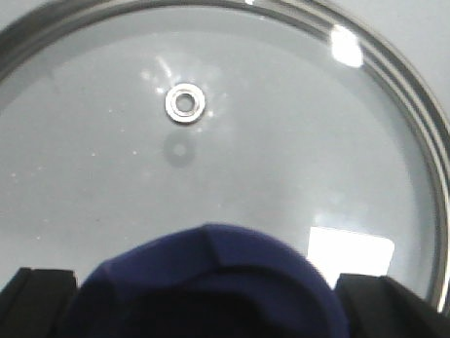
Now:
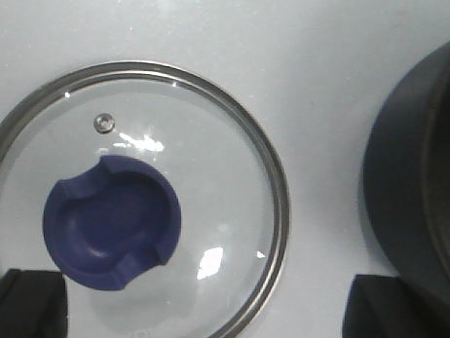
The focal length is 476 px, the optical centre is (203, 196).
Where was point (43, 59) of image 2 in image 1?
out of view
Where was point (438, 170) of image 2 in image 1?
out of view
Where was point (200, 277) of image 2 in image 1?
out of view
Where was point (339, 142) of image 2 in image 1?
out of view
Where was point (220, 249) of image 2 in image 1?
hidden
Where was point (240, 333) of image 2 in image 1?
out of view
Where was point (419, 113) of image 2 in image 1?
out of view
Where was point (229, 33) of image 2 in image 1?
out of view
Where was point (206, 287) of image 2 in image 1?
out of view
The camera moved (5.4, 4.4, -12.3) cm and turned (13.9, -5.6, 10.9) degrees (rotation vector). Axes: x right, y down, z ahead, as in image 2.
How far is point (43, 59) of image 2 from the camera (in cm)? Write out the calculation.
In image 1: out of view, so can't triangulate
Depth by eye ~ 26.8 cm
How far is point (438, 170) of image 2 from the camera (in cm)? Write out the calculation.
In image 1: out of view, so can't triangulate
Depth by eye ~ 26.4 cm
